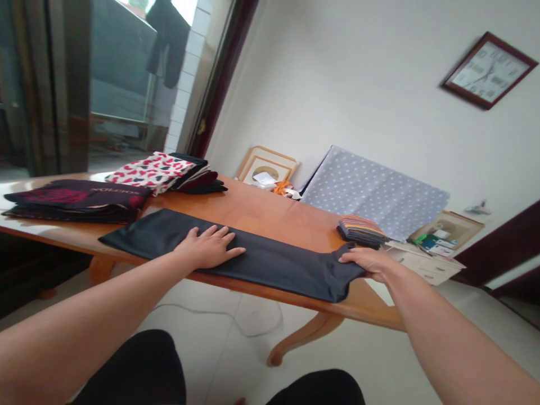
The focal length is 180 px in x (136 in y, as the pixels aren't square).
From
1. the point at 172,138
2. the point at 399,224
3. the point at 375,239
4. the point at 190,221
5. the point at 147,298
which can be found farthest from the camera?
the point at 399,224

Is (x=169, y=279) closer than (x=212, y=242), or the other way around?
(x=169, y=279)

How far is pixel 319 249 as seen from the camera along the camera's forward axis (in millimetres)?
581

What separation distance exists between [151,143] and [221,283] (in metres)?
1.83

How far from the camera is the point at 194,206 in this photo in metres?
0.64

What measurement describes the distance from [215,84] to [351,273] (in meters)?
1.61

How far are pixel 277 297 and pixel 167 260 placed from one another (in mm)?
246

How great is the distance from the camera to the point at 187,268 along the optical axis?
0.32 m

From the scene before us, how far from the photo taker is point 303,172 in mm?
1704

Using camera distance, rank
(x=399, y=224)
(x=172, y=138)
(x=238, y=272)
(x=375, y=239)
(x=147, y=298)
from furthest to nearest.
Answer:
(x=399, y=224), (x=172, y=138), (x=375, y=239), (x=238, y=272), (x=147, y=298)

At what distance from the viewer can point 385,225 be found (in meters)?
1.71

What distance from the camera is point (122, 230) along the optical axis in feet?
1.32

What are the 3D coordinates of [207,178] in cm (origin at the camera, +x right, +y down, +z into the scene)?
(-24.4, -12.3, 75.7)

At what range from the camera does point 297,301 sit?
1.250 feet

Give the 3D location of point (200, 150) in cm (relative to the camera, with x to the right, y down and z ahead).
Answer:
(-53.4, -54.0, 150.7)

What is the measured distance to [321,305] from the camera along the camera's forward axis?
38.6 cm

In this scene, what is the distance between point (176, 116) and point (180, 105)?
0.356ft

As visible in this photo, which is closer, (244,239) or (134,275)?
(134,275)

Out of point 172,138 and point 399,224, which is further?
point 399,224

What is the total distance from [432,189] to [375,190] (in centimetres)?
50.5

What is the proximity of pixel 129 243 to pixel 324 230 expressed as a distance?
0.67 metres

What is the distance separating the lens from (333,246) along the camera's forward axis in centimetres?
64.5

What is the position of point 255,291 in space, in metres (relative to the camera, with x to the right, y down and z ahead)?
(-0.028, 0.253, 0.379)
